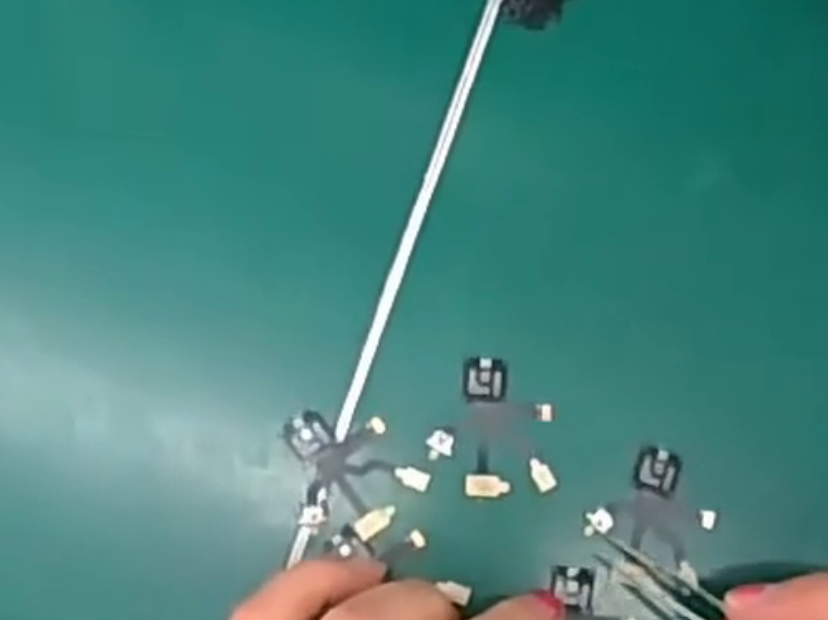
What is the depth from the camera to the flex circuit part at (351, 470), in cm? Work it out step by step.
Edges: (284, 425), (426, 488)
True span across the line of sight ≈ 3.9 cm
Apparent span = sqrt((426 - 284)^2 + (488 - 425)^2) = 155 px
Focal length ≈ 1240 px
Depth = focal length * true span / apparent span = 1240 * 3.9 / 155 = 31.2 cm
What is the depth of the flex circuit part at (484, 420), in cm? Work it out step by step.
Edges: (486, 354), (486, 502)
True span across the line of sight ≈ 3.8 cm
Apparent span = 502 - 354 = 148 px
Depth = focal length * true span / apparent span = 1240 * 3.8 / 148 = 31.8 cm
